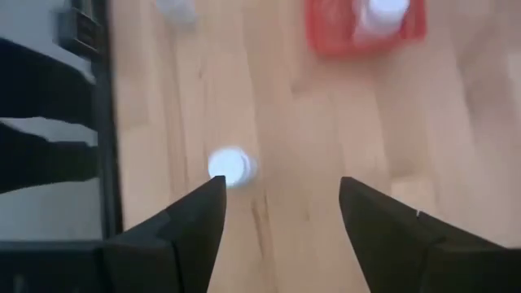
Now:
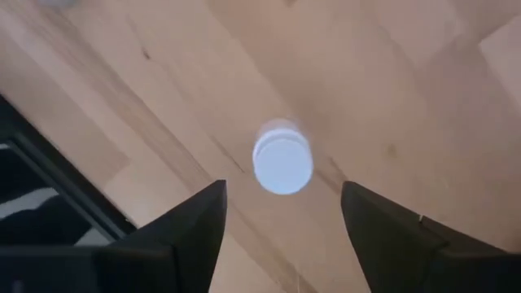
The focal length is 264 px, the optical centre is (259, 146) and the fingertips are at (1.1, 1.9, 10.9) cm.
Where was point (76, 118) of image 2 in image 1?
[139, 88]
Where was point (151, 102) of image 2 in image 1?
[184, 103]
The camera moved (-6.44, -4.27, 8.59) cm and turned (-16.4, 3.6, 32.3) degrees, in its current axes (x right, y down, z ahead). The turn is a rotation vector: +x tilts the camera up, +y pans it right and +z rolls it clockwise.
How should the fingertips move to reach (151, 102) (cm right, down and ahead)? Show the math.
Match in image 1: (184, 103)
Lens distortion: small
Without the rotation = (184, 103) rotated by (16.4, -3.6, -32.3) degrees = (126, 80)
Parallax in x = 126 - 151 = -25 px
Pixels from centre = 126 - 259 = -133 px
Depth = (focal length * move right - pixels from centre * move ahead) / parallax = (264 * (-6.44) - (-133) * 8.59) / (-25) = (-1700.16 - (-1142.47)) / (-25) = -557.69 / (-25) = 22.3 cm
Right of the camera = (x - centre x) * depth / focal length = (151 - 259) * 22.3 / 264 = -9.1 cm
Down from the camera = (y - centre y) * depth / focal length = (102 - 146) * 22.3 / 264 = -3.7 cm
From the fingertips = (right, down, depth) - fingertips = (-9.1, -3.7, 22.3) - (1.1, 1.9, 10.9) = (-10.2, -5.6, 11.4) cm
Would the fingertips close on that exact spot? no
